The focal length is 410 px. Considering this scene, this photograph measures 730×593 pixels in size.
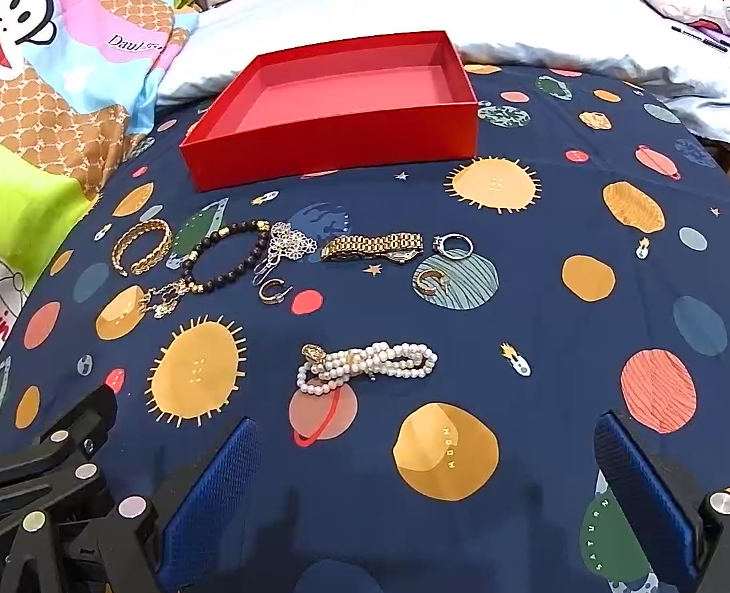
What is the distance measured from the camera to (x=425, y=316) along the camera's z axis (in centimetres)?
22.2

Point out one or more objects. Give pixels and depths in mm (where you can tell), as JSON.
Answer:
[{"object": "pale blue pillow", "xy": [461, 4], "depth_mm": 585}, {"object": "empty red box", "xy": [341, 104], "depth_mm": 409}, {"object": "gold watch", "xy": [372, 246], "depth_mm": 256}, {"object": "pearl bracelet", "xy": [367, 364]}, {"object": "gold cuff bracelet", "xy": [143, 246]}, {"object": "dark bead bracelet", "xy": [228, 256]}]

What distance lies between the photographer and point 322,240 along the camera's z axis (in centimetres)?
27.3

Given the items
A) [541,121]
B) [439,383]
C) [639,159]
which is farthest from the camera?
[541,121]

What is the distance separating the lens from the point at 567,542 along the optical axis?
0.444 feet

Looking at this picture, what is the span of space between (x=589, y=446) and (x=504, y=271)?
4.47 inches

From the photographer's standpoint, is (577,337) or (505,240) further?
(505,240)

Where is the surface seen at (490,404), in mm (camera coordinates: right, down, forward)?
(58, 51, 183)

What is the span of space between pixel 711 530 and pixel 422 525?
0.12 meters

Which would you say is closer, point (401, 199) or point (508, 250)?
point (508, 250)

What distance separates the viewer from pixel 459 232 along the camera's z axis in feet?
0.85

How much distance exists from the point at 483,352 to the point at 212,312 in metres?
0.16

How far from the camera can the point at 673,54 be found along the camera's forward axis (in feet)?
1.37

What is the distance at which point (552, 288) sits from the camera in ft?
0.72

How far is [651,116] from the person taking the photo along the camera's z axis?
34.9 cm

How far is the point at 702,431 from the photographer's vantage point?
0.481 feet

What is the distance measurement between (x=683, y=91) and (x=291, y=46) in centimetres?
56.6

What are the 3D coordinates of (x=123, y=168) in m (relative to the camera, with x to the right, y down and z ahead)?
(-0.303, -0.155, 0.429)
